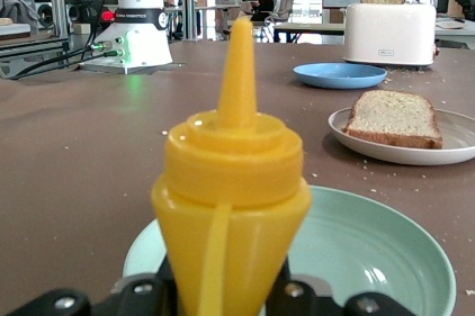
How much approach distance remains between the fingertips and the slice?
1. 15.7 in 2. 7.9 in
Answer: 1.
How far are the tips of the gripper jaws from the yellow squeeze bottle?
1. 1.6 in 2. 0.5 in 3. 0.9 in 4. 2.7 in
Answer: 4.
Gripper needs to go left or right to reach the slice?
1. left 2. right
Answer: 2.
